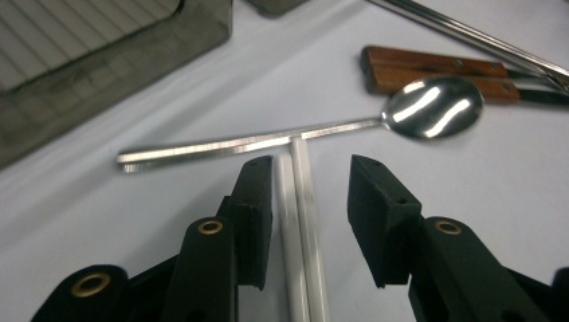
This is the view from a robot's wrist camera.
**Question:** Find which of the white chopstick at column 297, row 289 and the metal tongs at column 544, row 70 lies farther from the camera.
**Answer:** The metal tongs.

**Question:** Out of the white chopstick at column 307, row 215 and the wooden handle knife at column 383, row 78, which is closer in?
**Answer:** The white chopstick.

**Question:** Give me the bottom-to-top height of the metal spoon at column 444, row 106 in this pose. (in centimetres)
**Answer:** Around 2.0cm.

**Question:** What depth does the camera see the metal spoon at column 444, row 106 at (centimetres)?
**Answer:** Around 15.6cm.

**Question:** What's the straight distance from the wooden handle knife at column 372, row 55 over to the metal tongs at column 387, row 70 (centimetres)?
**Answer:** Around 1.3cm.

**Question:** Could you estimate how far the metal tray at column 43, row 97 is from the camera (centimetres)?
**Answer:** Around 10.9cm.

